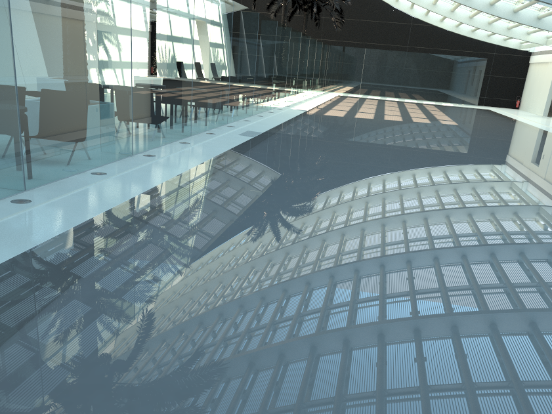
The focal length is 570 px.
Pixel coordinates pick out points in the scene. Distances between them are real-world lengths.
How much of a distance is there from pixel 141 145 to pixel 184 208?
3333mm

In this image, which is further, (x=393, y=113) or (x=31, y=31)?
(x=393, y=113)

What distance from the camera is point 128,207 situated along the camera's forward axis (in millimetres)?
6086

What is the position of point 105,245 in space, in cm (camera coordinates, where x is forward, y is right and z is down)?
(480, -143, 32)

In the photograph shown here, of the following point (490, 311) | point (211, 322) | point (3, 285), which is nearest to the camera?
point (211, 322)

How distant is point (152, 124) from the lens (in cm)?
958

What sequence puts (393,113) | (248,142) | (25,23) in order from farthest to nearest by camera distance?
1. (393,113)
2. (248,142)
3. (25,23)

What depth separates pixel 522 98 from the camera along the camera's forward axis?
36.6 metres

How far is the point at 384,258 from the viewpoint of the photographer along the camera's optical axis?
16.7 feet

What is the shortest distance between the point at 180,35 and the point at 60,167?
14.8ft

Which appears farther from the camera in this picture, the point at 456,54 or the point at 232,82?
the point at 456,54

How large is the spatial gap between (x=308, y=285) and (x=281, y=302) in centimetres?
43

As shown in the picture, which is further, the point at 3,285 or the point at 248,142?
the point at 248,142

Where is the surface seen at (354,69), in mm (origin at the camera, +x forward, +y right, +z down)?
(36797, 4770, -8200)

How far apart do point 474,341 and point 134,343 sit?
82.6 inches

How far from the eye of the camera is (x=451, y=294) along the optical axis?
4357mm

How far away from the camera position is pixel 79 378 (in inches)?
107

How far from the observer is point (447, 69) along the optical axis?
118 feet

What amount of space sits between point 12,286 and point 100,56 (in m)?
4.55

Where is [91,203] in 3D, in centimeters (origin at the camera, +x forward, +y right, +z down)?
(606, -193, -4)

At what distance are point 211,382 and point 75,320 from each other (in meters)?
1.06

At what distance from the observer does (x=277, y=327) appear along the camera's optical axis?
3.52 m

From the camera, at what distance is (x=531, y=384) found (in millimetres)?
3066
